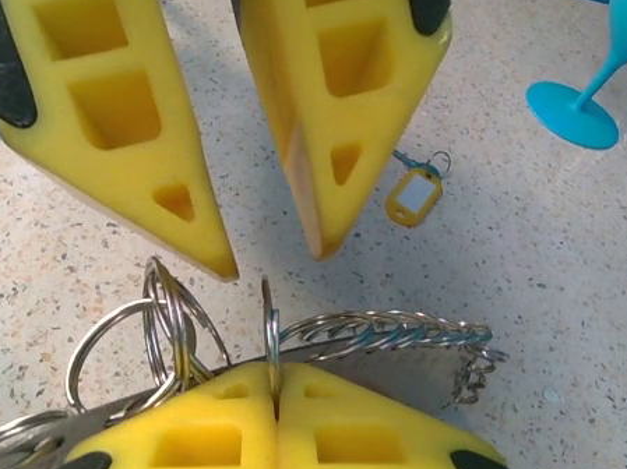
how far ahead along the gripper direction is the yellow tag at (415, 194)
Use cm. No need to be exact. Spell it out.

twenty-one centimetres

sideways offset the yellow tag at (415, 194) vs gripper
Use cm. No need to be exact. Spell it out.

right: eight centimetres

